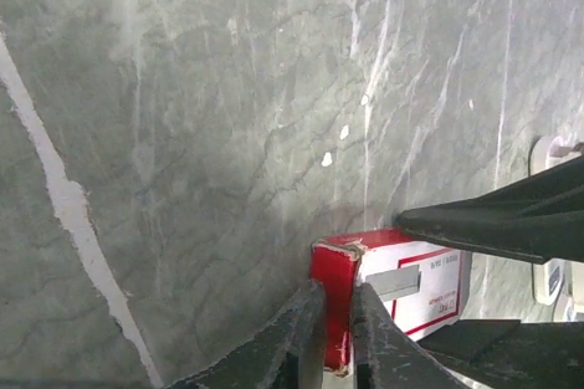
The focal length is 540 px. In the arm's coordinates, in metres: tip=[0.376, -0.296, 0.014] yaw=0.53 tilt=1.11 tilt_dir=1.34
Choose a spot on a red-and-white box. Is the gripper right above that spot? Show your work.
Red-and-white box: at (418, 272)
Going straight down, the gripper lands at: (310, 285)
Gap right in the picture ≈ 0.035 m
Gap up in the picture ≈ -0.001 m
Picture right, in the arm's axes = (cos(yaw), sin(yaw)) = (cos(0.53), sin(0.53)) = (0.863, 0.506)
Picture up, in the arm's axes = (-sin(yaw), cos(yaw)) = (-0.506, 0.863)
Move = gap right × picture right + gap up × picture up = 0.035 × (0.863, 0.506) + (-0.001) × (-0.506, 0.863) = (0.031, 0.017) m
Goal = tip + move = (0.376, -0.296) + (0.031, 0.017) = (0.407, -0.279) m
Length of the move = √(0.031² + 0.017²) = 0.035 m
Lined up (within 0.02 m)? 0.035 ≥ 0.02, so no
